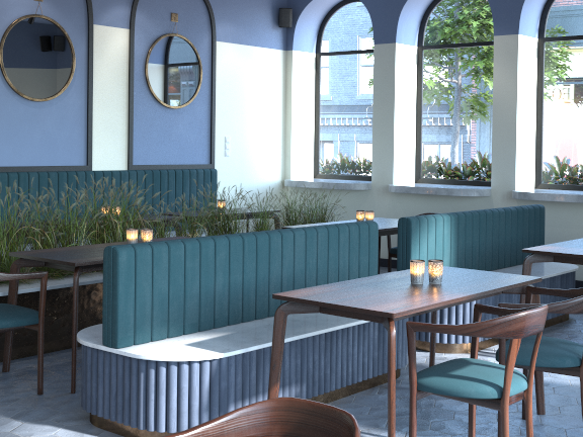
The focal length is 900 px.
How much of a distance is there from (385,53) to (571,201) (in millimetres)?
3007

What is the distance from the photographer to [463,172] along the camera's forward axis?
34.8 feet

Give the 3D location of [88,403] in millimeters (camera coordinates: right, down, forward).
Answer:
(-1033, 937, 4675)

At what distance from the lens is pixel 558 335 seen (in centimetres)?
703

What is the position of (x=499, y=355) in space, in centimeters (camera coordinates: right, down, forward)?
(101, 66, 438)

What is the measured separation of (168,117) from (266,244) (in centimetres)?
529

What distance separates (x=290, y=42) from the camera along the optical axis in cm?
1158

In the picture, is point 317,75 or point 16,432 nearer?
point 16,432

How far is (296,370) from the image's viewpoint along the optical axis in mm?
4863

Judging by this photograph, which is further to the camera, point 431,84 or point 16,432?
point 431,84

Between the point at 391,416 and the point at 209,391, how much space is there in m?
0.98

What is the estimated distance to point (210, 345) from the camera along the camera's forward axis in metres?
4.56

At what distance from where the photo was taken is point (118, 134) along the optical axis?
968cm

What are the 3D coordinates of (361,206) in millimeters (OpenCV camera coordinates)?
(863, -145, 10988)

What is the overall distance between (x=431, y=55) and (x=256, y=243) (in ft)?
20.7

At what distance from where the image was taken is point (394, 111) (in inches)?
417

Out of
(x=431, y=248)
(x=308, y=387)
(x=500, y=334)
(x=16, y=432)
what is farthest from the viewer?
(x=431, y=248)

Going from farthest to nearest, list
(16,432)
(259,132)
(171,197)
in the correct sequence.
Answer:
(259,132)
(171,197)
(16,432)

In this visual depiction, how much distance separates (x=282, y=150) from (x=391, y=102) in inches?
69.9

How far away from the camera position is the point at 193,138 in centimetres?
1051

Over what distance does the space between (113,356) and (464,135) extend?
6926 millimetres

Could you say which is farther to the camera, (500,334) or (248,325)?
(248,325)

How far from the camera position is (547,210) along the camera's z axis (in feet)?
30.9
